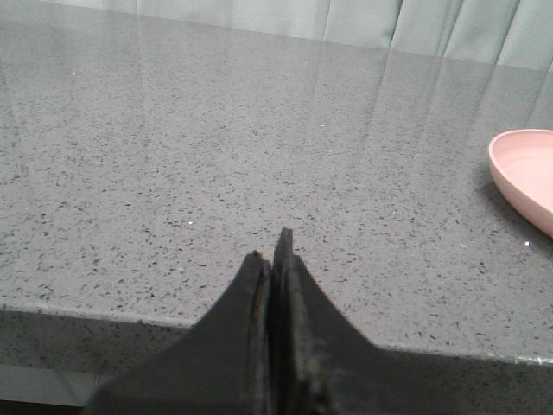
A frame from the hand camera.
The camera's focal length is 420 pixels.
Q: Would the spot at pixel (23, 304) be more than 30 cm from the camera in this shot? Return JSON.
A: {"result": false}
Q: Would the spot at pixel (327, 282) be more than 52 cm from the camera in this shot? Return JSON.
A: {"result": false}
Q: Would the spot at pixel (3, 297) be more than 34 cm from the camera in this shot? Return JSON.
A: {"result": false}
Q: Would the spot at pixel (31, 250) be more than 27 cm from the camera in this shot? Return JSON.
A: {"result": false}
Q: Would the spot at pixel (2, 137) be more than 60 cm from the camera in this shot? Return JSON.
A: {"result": false}
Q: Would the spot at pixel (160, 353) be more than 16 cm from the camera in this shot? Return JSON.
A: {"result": false}
